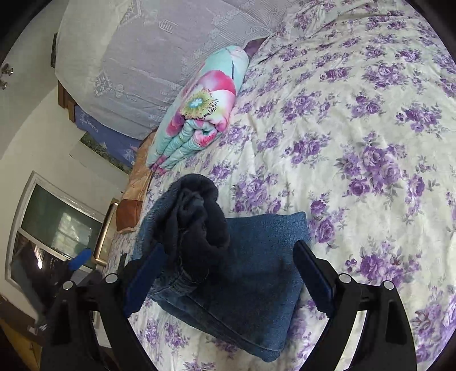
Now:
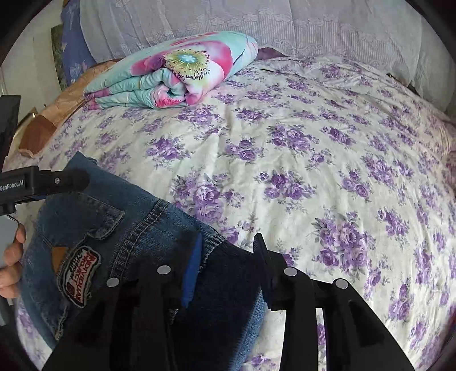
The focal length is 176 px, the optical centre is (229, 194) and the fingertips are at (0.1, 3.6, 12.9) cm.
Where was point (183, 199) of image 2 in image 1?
[240, 197]
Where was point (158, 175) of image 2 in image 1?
[221, 191]
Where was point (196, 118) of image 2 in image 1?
[231, 138]
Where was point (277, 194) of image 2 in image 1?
[301, 158]
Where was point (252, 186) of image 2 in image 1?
[281, 162]
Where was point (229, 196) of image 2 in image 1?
[268, 179]
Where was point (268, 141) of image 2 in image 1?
[283, 121]
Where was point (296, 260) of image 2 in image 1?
[327, 203]
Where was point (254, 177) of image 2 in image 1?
[280, 155]
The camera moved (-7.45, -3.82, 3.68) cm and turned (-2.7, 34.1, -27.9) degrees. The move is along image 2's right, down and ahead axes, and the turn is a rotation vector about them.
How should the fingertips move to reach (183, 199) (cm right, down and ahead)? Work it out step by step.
Match in image 1: (240, 197)
Lens distortion: small
With the camera's turn undone = (240, 197) rotated by (2.7, -34.1, 27.9) degrees = (129, 166)
Shift in x = 129 - 183 = -54 px
Pixels from centre = 129 - 229 = -100 px
Depth = (focal length * move right - pixels from centre * move ahead) / shift = (176 * (-7.45) - (-100) * 3.68) / (-54) = (-1311.2 - (-368)) / (-54) = -943.2 / (-54) = 17.5 cm
Right of the camera = (x - centre x) * depth / focal length = (183 - 229) * 17.5 / 176 = -4.6 cm
Down from the camera = (y - centre y) * depth / focal length = (199 - 194) * 17.5 / 176 = 0.5 cm
Offset = (right, down, depth) - fingertips = (-4.6, 0.5, 17.5) - (0.1, 3.6, 12.9) = (-4.7, -3.1, 4.6) cm
Would the fingertips close on that exact spot? no
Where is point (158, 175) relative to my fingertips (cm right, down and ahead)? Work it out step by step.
Match in image 1: (221, 191)
Lens distortion: too large to triangulate
Depth ~ 19.5 cm
Right of the camera ~ -8.3 cm
Down from the camera ~ -2.3 cm
Offset = (right, down, depth) - fingertips = (-8.3, -2.3, 19.5) - (0.1, 3.6, 12.9) = (-8.4, -5.9, 6.6) cm
Would the fingertips close on that exact spot? no
